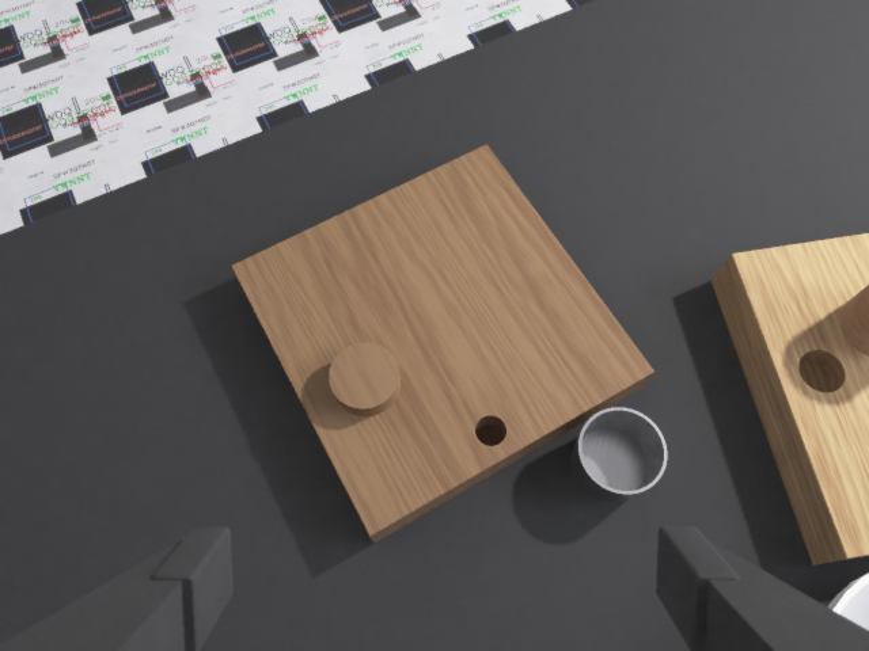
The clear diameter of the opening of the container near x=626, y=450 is 4.5cm.
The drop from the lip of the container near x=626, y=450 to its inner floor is 3.0cm.
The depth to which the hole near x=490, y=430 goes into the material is 2.2cm.
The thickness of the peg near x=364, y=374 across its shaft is 3.9cm.
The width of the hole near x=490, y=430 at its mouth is 1.8cm.
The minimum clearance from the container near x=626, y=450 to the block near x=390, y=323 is 0.5cm.
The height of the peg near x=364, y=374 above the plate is 1.5cm.
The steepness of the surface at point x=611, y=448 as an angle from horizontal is 0°.
